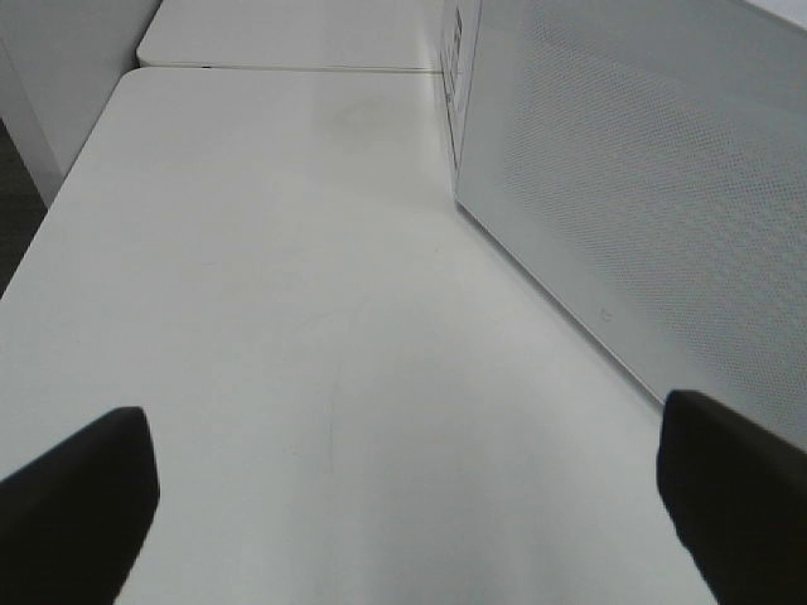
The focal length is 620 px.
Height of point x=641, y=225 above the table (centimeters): 11.6
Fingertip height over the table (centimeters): 25.3
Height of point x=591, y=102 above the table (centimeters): 16.5
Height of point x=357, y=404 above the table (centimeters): 0.0
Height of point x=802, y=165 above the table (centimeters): 20.0
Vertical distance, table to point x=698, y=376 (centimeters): 5.5
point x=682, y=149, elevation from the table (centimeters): 17.2
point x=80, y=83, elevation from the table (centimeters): 4.1
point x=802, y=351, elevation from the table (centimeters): 12.1
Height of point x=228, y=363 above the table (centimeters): 0.0
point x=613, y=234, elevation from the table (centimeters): 9.7
